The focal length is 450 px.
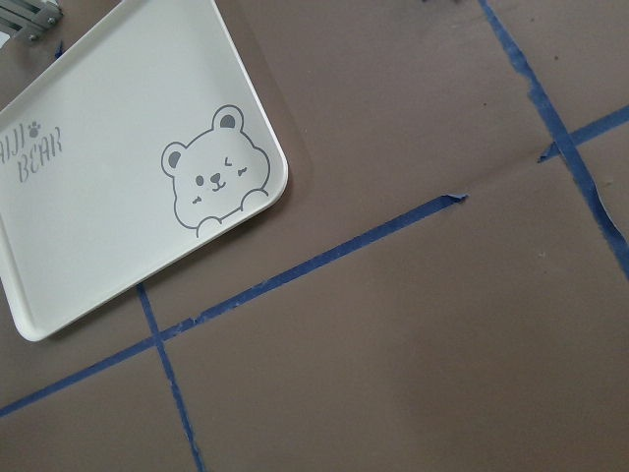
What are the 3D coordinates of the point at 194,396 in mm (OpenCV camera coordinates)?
(-116, 155, 434)

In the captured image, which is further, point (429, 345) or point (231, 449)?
point (231, 449)

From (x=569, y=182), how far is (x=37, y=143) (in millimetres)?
545

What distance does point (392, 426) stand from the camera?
0.36m

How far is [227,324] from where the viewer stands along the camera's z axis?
1.382ft

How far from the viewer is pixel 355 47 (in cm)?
37.8

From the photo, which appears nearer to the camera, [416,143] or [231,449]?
[416,143]

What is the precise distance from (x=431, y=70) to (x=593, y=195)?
14.8cm

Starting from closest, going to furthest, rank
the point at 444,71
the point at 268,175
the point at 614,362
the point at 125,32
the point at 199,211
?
1. the point at 614,362
2. the point at 444,71
3. the point at 268,175
4. the point at 199,211
5. the point at 125,32

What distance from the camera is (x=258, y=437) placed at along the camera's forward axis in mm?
407

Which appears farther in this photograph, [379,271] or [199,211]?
[199,211]

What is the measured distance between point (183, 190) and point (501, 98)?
29.2cm

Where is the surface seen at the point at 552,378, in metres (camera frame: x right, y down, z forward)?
(0.166, 0.100, 0.317)

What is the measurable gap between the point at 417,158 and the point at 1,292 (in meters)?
0.51

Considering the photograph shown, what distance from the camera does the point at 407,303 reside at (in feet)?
1.17

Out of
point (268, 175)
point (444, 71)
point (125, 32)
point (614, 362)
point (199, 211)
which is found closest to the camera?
point (614, 362)

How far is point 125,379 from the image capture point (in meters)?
0.47

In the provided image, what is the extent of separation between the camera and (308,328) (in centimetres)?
39.0

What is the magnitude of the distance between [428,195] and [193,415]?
0.983 ft

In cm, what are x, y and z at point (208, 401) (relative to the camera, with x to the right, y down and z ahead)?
(-10.1, 15.7, 42.8)

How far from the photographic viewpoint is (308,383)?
1.276 feet

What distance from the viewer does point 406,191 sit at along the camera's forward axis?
1.178ft

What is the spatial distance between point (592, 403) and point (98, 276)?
45.8 centimetres
